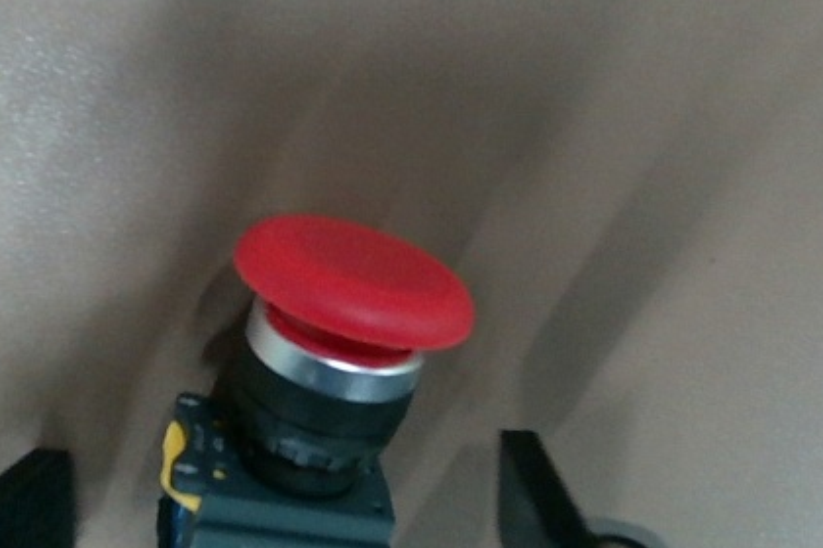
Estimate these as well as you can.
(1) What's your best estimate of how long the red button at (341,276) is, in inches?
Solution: 1.5 inches
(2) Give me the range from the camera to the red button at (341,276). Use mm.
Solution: 114 millimeters
